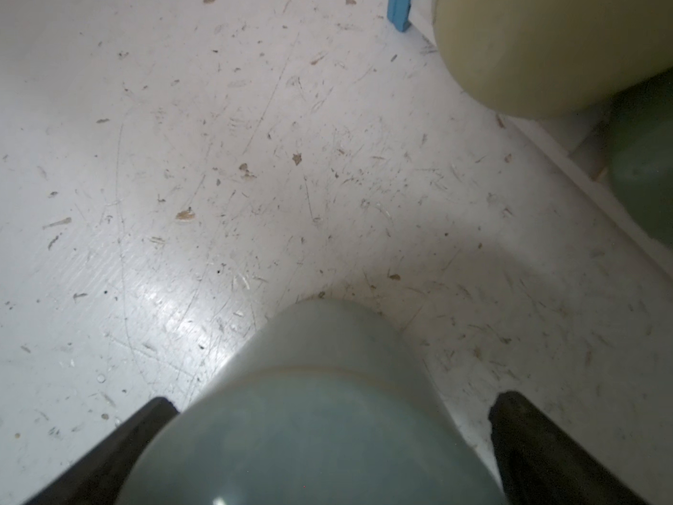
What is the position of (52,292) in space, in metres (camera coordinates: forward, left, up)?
(0.142, 0.127, -0.016)

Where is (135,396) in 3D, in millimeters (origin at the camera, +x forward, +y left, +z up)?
(144, 89, -59)

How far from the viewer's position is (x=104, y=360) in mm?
143

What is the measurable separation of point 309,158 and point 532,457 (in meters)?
0.119

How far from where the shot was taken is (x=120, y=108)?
0.457ft

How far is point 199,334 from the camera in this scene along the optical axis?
0.471 ft

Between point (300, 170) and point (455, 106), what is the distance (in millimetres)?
73

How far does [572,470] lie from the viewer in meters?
0.070

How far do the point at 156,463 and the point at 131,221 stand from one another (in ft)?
0.372

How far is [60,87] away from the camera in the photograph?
13.9 centimetres

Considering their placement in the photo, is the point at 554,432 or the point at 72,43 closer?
the point at 554,432

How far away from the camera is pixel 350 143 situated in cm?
14.1

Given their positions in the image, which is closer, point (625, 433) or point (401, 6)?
point (401, 6)

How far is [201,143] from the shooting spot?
0.461 ft

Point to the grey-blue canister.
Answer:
[310, 449]

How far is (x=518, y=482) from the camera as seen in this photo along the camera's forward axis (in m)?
0.088

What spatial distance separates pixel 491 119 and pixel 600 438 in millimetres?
139

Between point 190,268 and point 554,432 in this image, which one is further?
point 190,268
